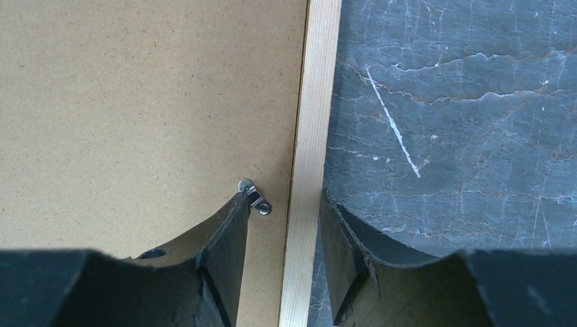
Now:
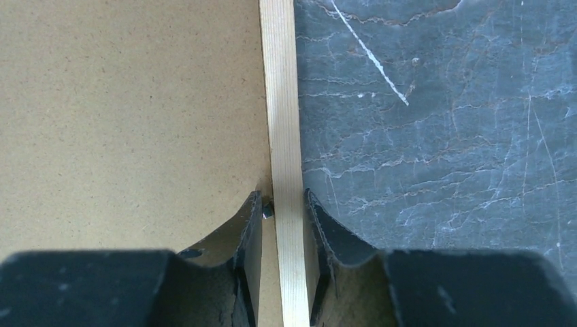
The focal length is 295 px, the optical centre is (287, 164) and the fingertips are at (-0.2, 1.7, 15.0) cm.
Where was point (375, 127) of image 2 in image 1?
[384, 191]
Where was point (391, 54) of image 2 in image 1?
[412, 127]
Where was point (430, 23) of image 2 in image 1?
[453, 107]
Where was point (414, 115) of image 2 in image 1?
[423, 188]
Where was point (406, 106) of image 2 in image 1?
[417, 178]
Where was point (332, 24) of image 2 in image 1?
[363, 88]
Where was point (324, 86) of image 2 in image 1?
[344, 141]
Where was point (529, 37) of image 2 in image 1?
[545, 140]
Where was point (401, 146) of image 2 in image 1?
[405, 214]
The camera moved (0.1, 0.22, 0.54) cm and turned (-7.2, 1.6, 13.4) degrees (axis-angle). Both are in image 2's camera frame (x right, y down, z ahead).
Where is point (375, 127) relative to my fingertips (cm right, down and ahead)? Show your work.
Same point in image 1: (384, 191)
Lens distortion: small
With the camera's turn undone = (384, 191) rotated by (7.2, -1.6, -13.4) degrees = (374, 132)
Parallax in y = 132 - 127 = 5 px, too small to triangulate
Depth ~ 16.3 cm
Right of the camera = (x - centre x) * depth / focal length = (375 - 287) * 16.3 / 295 = 4.9 cm
Down from the camera = (y - centre y) * depth / focal length = (127 - 164) * 16.3 / 295 = -2.0 cm
Offset = (right, down, depth) - fingertips = (4.9, -2.0, 16.3) - (-0.2, 1.7, 15.0) = (5.1, -3.7, 1.3) cm
Would the fingertips close on that exact spot? no
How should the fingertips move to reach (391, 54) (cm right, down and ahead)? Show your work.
Same point in image 1: (412, 127)
Lens distortion: small
With the camera's turn undone = (412, 127) rotated by (7.2, -1.6, -13.4) degrees = (390, 62)
Parallax in y = 62 - 54 = 8 px, too small to triangulate
Depth ~ 15.5 cm
Right of the camera = (x - centre x) * depth / focal length = (391 - 287) * 15.5 / 295 = 5.5 cm
Down from the camera = (y - centre y) * depth / focal length = (54 - 164) * 15.5 / 295 = -5.8 cm
Offset = (right, down, depth) - fingertips = (5.5, -5.8, 15.5) - (-0.2, 1.7, 15.0) = (5.7, -7.5, 0.5) cm
Would the fingertips close on that exact spot? no
